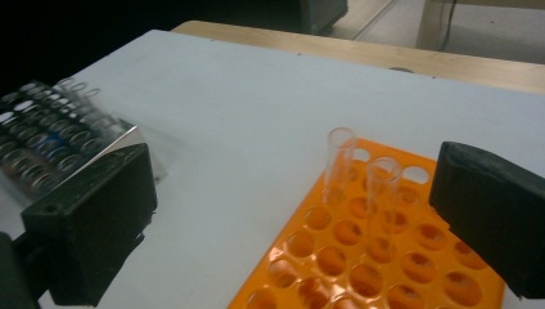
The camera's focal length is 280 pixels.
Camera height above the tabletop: 225 mm
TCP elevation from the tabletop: 138 mm
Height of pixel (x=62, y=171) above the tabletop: 73 mm
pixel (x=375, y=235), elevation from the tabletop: 49 mm
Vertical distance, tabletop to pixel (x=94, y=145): 73 mm
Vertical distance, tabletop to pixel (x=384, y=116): 0 mm
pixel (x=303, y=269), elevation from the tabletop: 49 mm
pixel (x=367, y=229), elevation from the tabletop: 49 mm
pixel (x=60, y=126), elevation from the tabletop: 74 mm
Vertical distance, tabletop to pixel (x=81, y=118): 73 mm
